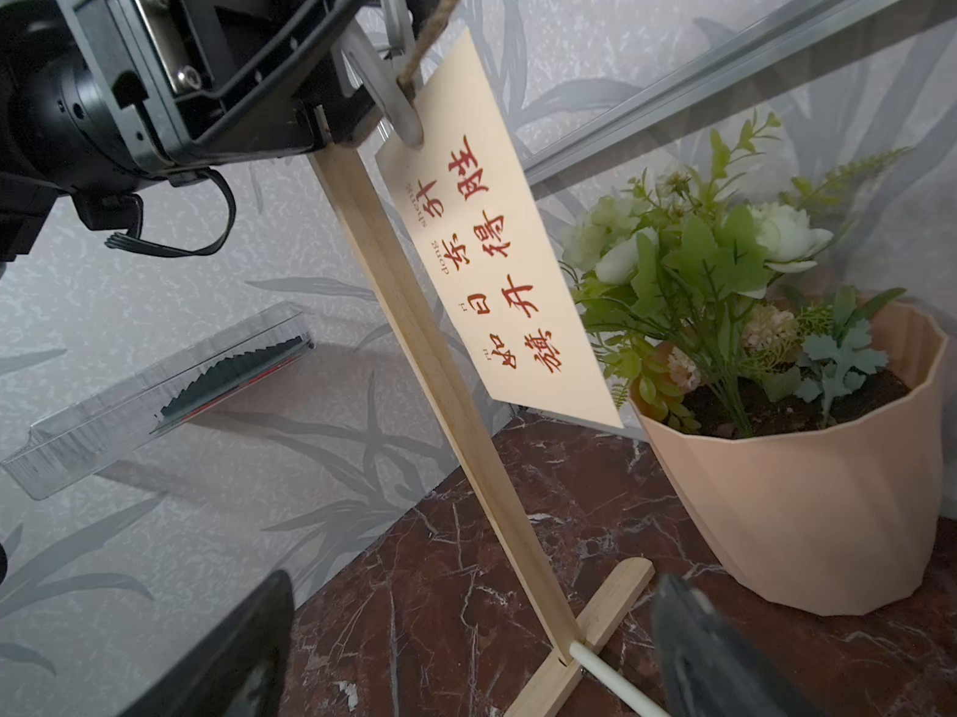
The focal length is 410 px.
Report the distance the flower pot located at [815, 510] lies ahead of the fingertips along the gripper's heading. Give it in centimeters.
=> 13.8 cm
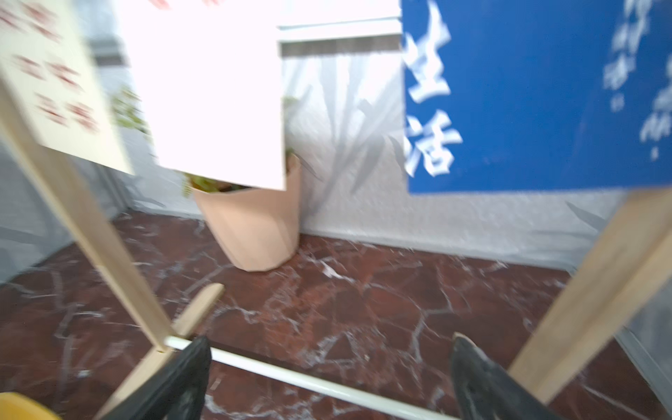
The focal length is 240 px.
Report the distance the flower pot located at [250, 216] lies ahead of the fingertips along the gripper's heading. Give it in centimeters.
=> 28.3 cm
